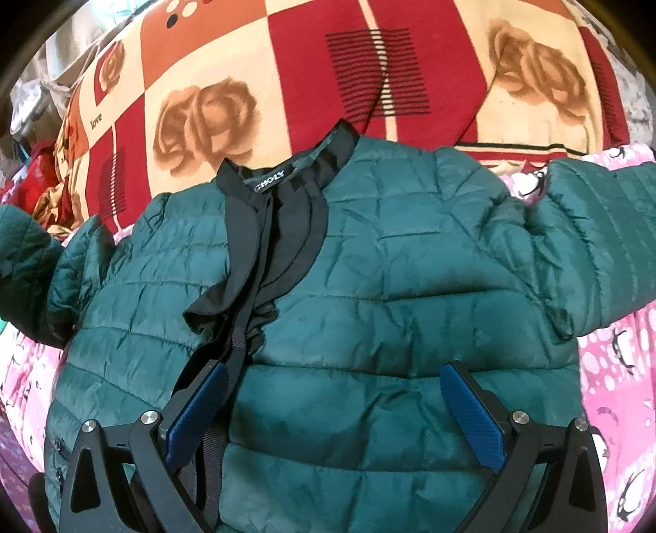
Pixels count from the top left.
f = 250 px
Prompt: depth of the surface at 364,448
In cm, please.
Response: About 9.6 centimeters from the camera.

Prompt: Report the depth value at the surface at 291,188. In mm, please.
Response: The camera is 229 millimeters from the surface at 291,188.

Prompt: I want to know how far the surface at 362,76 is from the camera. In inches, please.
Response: The surface at 362,76 sits about 8.5 inches away.

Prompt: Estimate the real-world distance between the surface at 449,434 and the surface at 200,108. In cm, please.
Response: Roughly 43.7 centimeters.

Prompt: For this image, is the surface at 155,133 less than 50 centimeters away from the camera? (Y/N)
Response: Y.

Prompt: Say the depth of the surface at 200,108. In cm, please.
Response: I'd say 25.6 centimeters.

